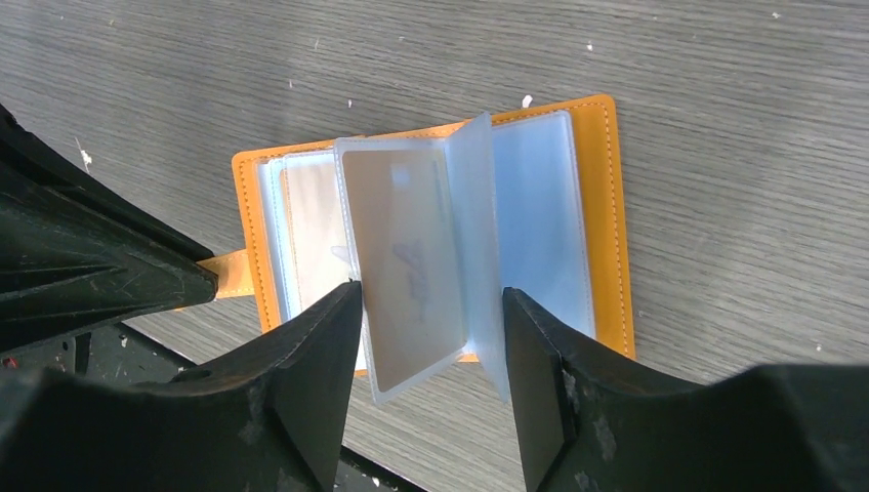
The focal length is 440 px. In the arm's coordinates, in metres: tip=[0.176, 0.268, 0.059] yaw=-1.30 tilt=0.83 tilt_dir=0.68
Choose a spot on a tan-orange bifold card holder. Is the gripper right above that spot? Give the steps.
Tan-orange bifold card holder: pixel (457, 210)
Going straight down, the gripper lands at: (447, 287)
Offset right in the picture ≈ 0.003 m
Offset up in the picture ≈ 0.028 m
Picture right, in the arm's axes = (cos(yaw), sin(yaw)) = (cos(-1.30), sin(-1.30)) = (0.267, -0.964)
Picture up, in the arm's axes = (-sin(yaw), cos(yaw)) = (0.964, 0.267)
Move = offset right * picture right + offset up * picture up = 0.003 * (0.267, -0.964) + 0.028 * (0.964, 0.267) = (0.028, 0.005) m
Goal = tip + move = (0.176, 0.268) + (0.028, 0.005) = (0.204, 0.273) m
Length of the move = sqrt(0.028^2 + 0.005^2) = 0.028 m
Lined up (within 0.02 m)? 0.028 >= 0.02, so no
